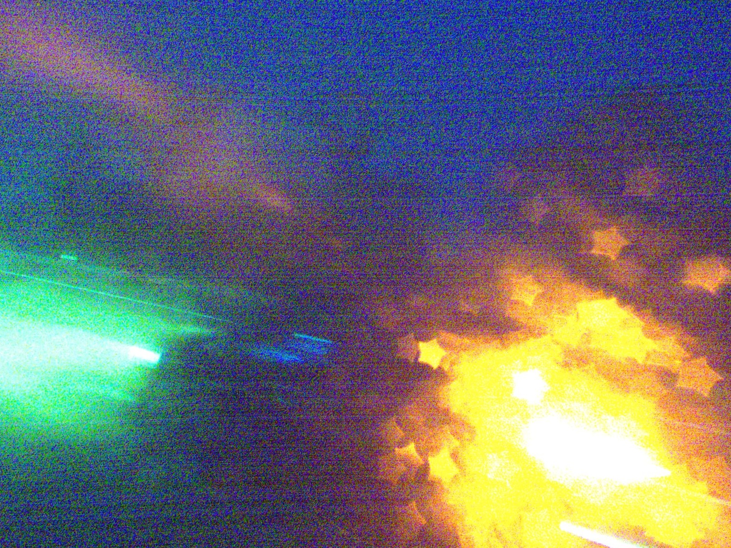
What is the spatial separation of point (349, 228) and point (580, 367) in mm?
33005

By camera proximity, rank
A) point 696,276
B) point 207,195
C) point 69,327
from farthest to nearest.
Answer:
point 207,195, point 69,327, point 696,276

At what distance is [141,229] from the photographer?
51.9 meters

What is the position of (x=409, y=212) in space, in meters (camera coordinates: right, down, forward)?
(2.98, -4.03, 30.77)

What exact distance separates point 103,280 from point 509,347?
24.4 metres

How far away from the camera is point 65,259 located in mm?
24312

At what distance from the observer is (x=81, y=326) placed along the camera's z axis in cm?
889

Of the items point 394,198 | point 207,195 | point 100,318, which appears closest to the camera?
point 100,318

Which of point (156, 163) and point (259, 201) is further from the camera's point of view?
point (156, 163)

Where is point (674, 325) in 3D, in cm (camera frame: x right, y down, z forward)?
(159, 26, 231)

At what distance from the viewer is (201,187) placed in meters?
43.4

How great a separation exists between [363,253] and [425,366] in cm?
3123

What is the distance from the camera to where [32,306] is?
10.9 m

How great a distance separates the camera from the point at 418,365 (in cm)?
360

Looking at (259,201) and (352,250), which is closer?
(352,250)

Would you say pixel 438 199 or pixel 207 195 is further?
pixel 207 195

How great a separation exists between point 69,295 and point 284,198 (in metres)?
24.3

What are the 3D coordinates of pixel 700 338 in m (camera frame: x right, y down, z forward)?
(1.66, 0.31, 2.24)

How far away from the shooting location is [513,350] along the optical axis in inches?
84.7

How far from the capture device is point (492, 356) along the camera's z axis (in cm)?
211

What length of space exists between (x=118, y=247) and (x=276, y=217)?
18956 mm

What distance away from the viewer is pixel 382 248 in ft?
100

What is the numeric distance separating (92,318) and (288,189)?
28.7 m
